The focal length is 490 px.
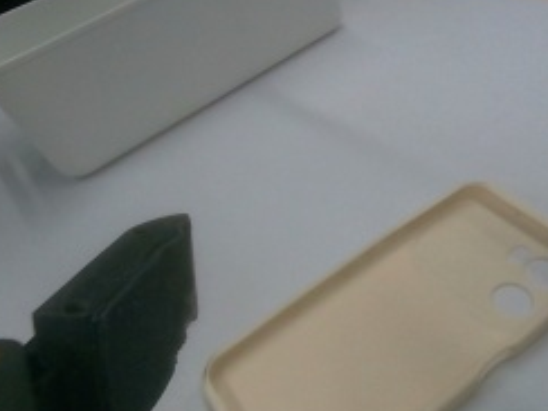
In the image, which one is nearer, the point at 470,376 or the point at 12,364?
the point at 12,364

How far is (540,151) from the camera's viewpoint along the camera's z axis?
0.259 metres

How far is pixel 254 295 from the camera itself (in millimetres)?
249

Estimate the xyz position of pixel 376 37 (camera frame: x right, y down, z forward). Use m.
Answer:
(0.085, -0.140, 0.398)

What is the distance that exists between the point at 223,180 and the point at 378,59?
0.158 metres

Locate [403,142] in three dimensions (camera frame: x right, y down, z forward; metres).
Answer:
(0.081, -0.039, 0.297)

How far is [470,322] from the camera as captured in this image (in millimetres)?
201

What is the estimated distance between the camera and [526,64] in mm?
317

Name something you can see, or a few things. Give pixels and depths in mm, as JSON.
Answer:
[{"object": "long bin", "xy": [160, 64], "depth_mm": 350}, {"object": "beige case", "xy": [387, 367], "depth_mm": 199}]

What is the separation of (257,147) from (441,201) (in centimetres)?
13.9

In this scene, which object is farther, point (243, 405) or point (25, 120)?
point (25, 120)

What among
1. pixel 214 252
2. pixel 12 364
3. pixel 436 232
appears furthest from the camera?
pixel 214 252

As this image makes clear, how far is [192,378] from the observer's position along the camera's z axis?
0.745ft

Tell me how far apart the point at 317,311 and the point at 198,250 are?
0.283ft

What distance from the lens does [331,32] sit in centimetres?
42.2

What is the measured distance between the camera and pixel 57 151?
345 millimetres

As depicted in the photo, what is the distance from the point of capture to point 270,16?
1.240 ft

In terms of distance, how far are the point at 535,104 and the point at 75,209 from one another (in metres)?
0.307
